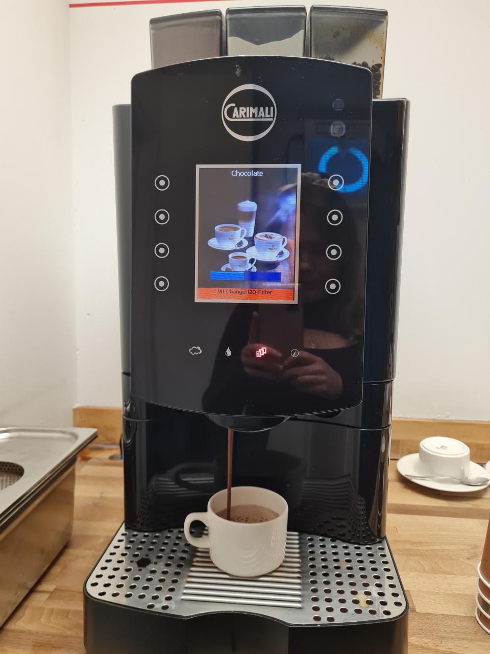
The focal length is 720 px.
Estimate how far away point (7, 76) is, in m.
1.07
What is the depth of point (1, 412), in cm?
107.2
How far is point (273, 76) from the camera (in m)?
0.70
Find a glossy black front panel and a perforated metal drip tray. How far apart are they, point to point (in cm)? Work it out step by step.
Glossy black front panel: at (322, 253), depth ≈ 70.7 cm
Perforated metal drip tray: at (272, 596), depth ≈ 72.9 cm
Offset across the image ≈ 34.7 cm
Depth offset = 72.9 - 70.7 = 2.2 cm
Total distance = √(offset across the image² + depth offset²) = √(34.7² + 2.2²) = 34.8 cm
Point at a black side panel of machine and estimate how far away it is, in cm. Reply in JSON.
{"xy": [385, 237], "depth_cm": 77.0}
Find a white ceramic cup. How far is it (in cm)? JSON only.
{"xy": [242, 535], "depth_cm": 74.6}
